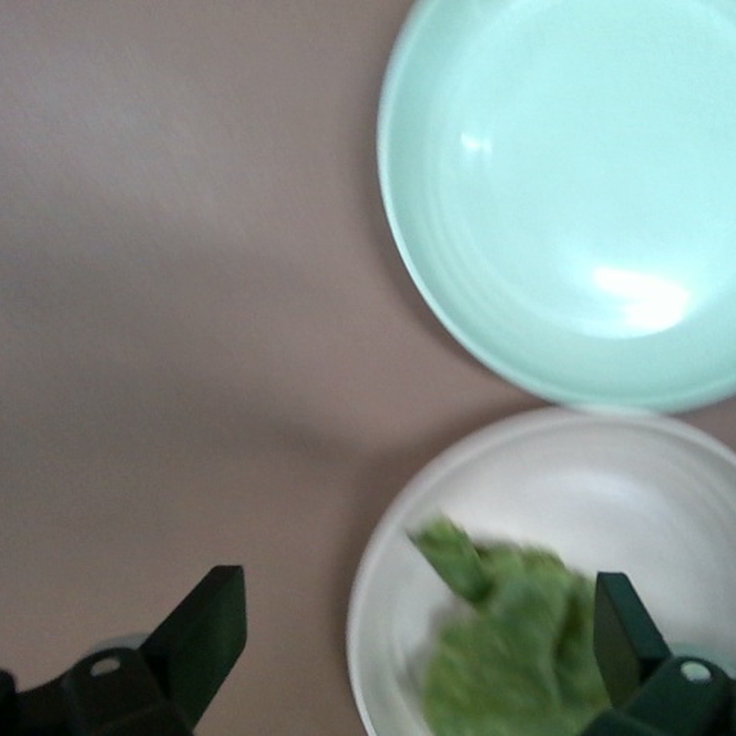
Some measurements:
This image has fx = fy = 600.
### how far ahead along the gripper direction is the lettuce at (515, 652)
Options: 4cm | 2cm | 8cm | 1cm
8cm

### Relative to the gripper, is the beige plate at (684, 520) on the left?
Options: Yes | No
No

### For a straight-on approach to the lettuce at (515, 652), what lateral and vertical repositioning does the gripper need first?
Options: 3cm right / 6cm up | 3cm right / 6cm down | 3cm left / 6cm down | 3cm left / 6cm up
3cm right / 6cm down

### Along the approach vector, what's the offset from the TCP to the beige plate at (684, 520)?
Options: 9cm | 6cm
9cm

